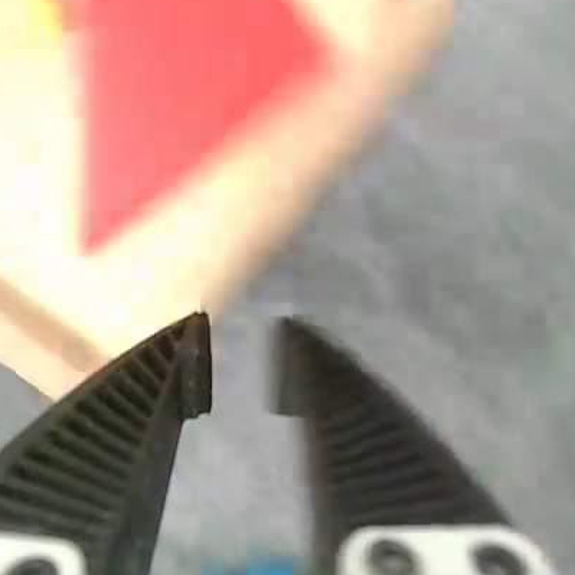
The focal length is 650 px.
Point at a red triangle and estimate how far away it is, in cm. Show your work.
Position in the image: (176, 48)
Edge pixels: (84, 68), (322, 66)
Size in the image = sqrt((322 - 84)**2 + (68 - 66)**2) = 238 px
Physical size ~ 5.0 cm
Depth = focal length * physical size / size in the image = 650 * 5.0 / 238 = 13.7 cm
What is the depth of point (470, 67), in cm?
13.8
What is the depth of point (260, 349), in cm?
15.4
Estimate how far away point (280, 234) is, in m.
0.147
